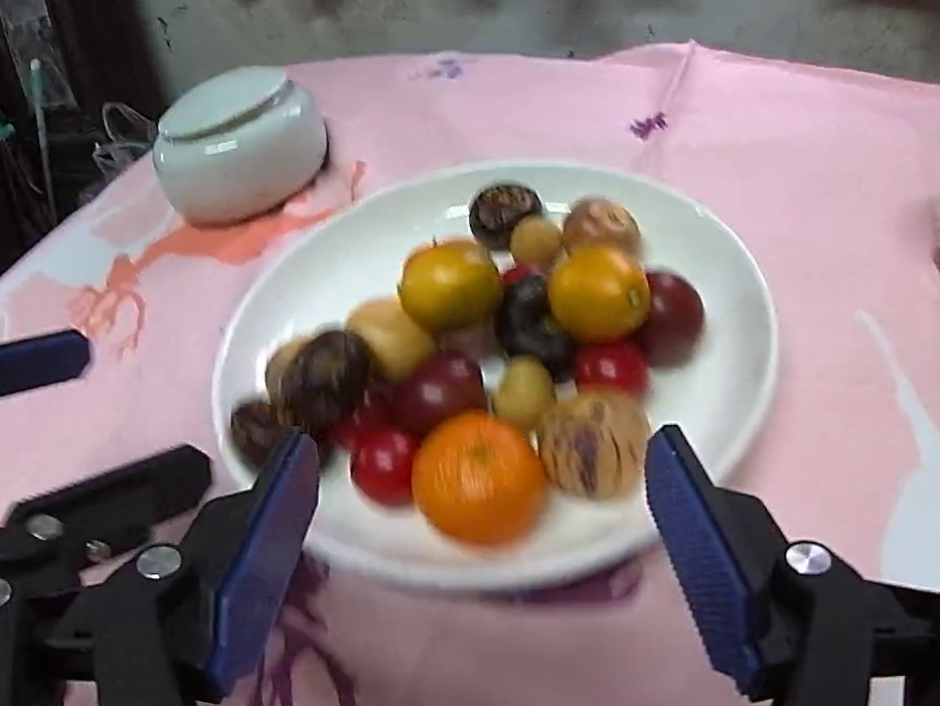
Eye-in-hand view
Q1. How far into the scene is the orange near x=479, y=483, counting from the camera in millimetres?
A1. 196 millimeters.

Q2. What's the 3D distance the orange near x=479, y=483 to the red tomato near x=383, y=456 in millimetres?
A2. 45 millimeters.

Q3. Quick one: is the orange near x=479, y=483 under 20 millimeters wide?
A3. No.

Q4. which is nearer, the red tomato near x=383, y=456 or the white plate near x=350, y=261
A4. The red tomato.

